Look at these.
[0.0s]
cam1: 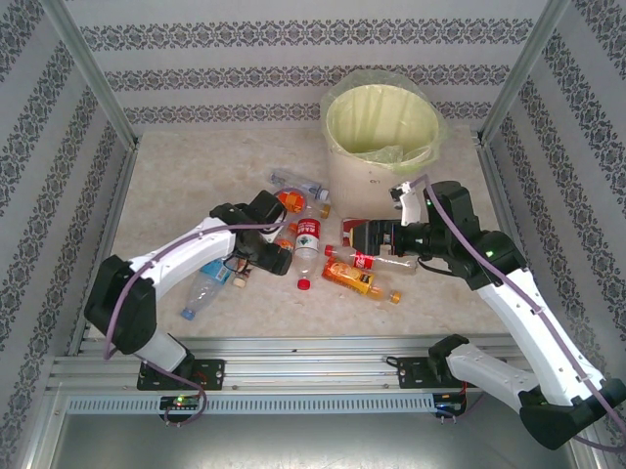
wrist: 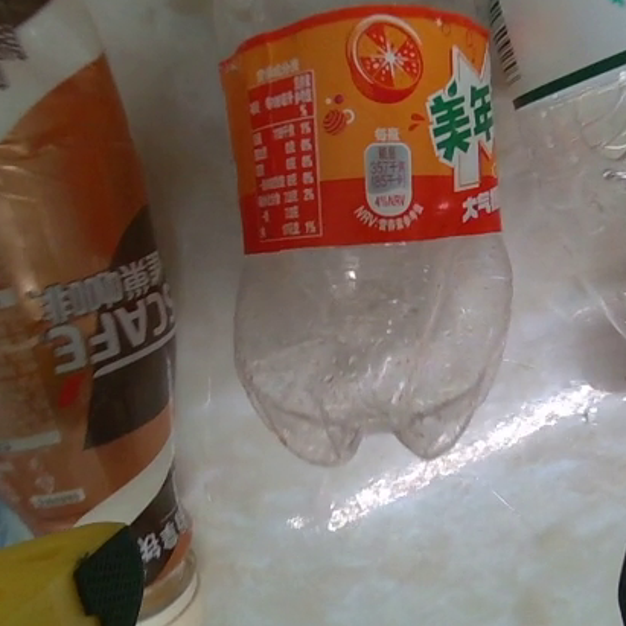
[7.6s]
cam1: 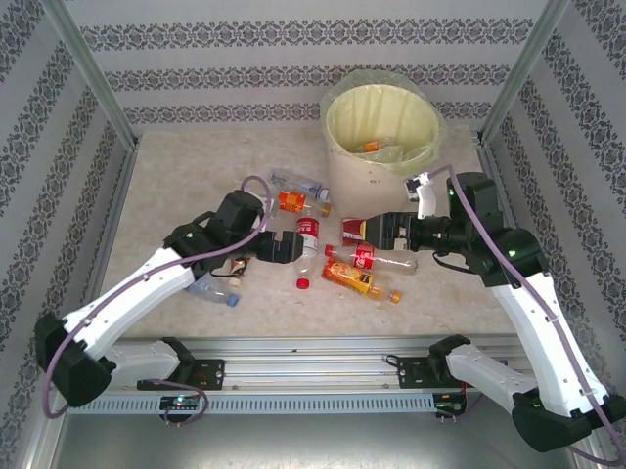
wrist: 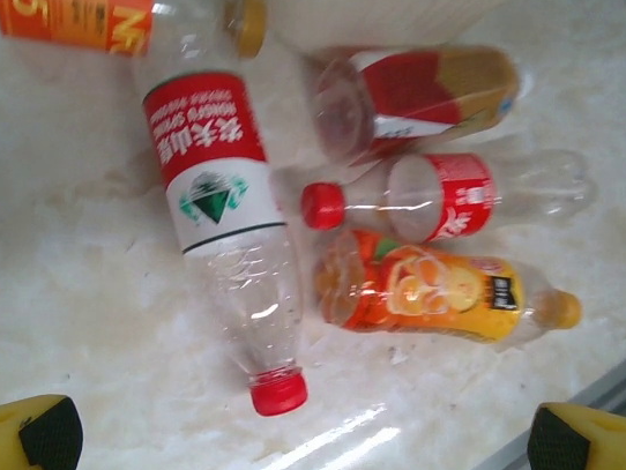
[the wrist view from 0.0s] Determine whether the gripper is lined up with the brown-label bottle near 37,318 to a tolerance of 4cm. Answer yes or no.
No
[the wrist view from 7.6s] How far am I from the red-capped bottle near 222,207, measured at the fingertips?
16.1cm
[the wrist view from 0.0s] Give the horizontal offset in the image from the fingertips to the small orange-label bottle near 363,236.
0.4cm to the left
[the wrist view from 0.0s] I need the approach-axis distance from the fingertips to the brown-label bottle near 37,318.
3.5cm
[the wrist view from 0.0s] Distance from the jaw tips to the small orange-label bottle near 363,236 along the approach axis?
3.8cm
